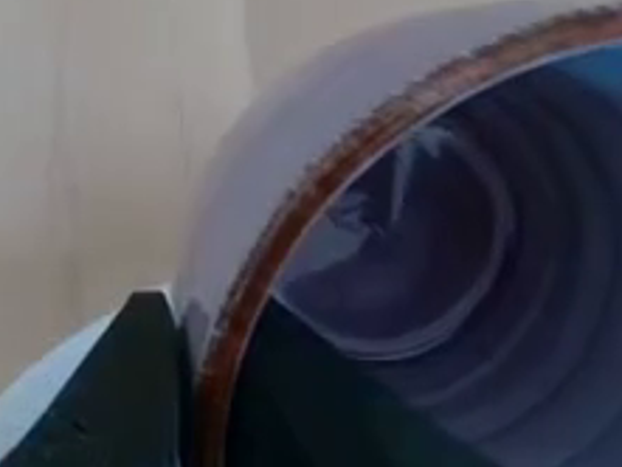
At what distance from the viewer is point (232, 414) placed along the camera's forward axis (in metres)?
0.084

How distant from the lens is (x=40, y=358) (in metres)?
0.213

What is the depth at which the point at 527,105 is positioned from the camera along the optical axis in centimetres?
15.0

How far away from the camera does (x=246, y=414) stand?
8.1 centimetres

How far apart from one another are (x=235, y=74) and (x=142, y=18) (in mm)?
27

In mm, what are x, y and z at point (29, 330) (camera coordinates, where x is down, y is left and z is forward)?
(24, 67, 212)

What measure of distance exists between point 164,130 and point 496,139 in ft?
0.298

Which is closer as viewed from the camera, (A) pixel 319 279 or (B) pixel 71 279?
(A) pixel 319 279

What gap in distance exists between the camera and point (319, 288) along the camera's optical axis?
6.28 inches

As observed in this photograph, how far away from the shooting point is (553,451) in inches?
5.79

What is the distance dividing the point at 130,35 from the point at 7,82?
3.2cm

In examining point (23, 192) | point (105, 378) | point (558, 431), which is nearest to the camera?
point (105, 378)

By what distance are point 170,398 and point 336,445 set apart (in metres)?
0.015

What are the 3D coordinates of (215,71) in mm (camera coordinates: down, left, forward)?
(-39, 23, 223)

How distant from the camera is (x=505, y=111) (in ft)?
0.502

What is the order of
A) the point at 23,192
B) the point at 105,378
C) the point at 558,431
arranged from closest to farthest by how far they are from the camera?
the point at 105,378
the point at 558,431
the point at 23,192

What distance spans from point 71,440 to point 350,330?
0.094m

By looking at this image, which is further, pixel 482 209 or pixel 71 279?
pixel 71 279

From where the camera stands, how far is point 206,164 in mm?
222

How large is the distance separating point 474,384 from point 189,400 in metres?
0.078

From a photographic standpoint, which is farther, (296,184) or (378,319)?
(378,319)

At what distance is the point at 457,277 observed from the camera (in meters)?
0.162

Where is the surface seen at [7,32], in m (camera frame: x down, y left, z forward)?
(-0.049, 0.073, 0.211)
